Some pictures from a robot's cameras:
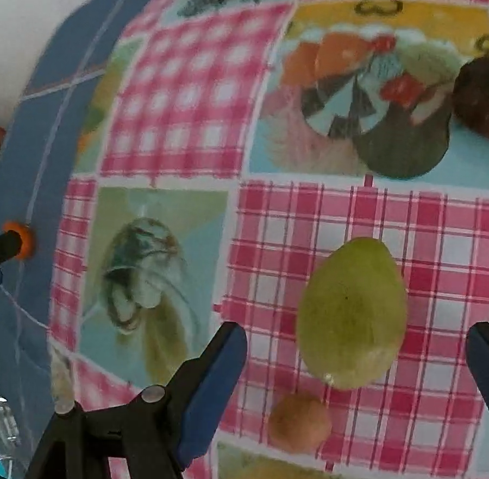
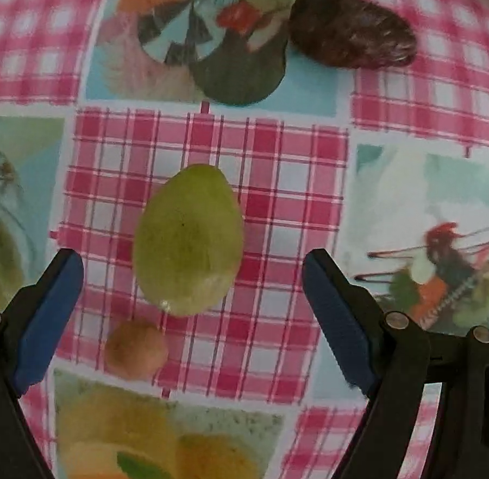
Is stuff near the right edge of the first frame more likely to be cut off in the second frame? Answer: no
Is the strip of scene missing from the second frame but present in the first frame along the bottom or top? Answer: top
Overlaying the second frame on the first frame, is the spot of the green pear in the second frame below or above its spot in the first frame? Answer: above
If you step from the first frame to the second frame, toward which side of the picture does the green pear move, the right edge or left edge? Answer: left edge
